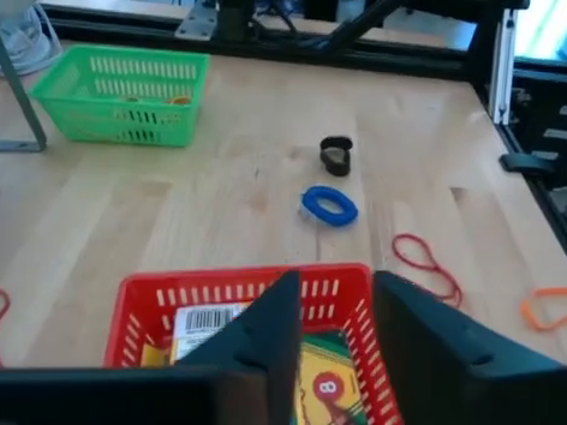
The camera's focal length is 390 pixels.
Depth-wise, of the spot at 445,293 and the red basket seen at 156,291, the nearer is the red basket seen at 156,291.
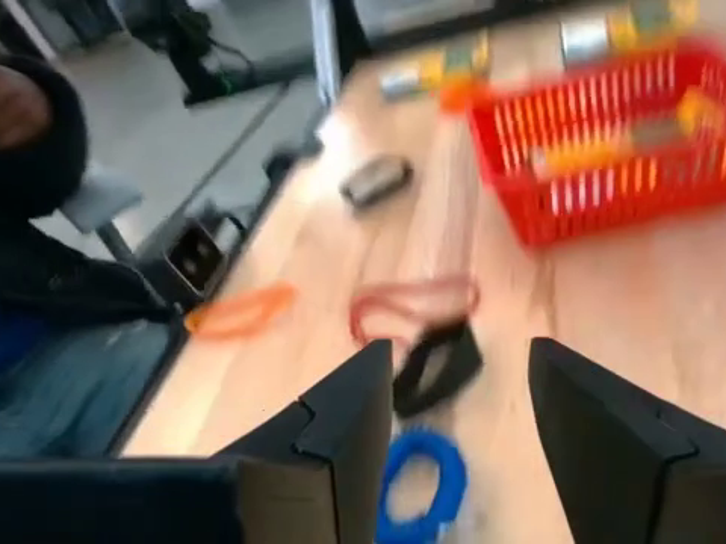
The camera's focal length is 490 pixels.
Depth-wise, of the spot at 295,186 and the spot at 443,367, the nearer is the spot at 443,367.
